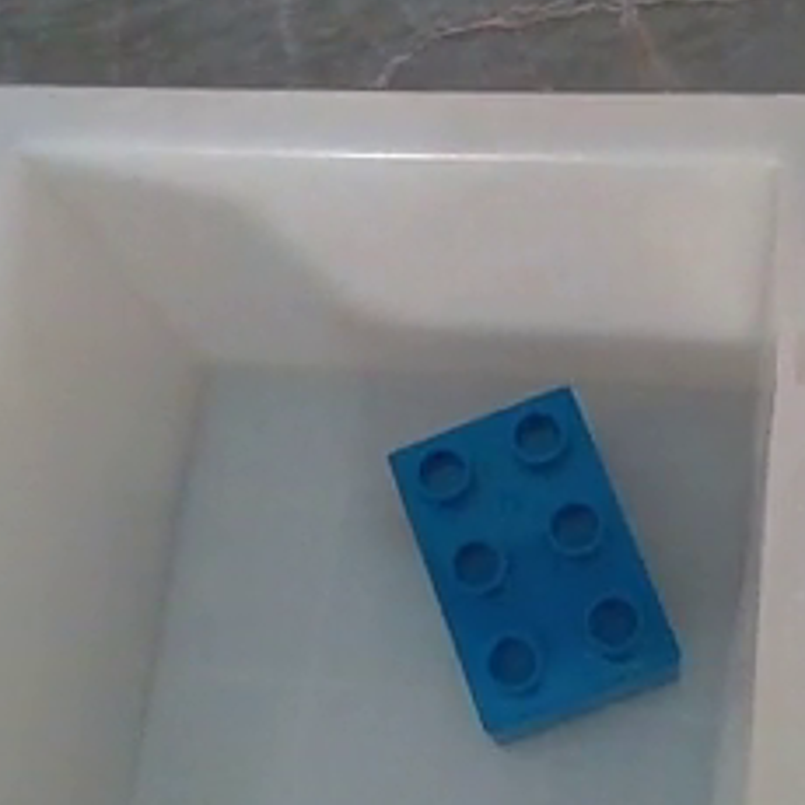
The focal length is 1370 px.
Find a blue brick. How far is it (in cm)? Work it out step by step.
Location: (561, 635)
Edge pixels: (480, 417), (588, 709)
Apparent size = √((588 − 480)² + (709 − 417)²) = 311 px
Physical size ≈ 4.9 cm
Depth = focal length × physical size / apparent size = 1370 × 4.9 / 311 = 21.6 cm
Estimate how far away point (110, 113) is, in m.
0.183
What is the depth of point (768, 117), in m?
0.171
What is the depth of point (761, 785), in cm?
14.4
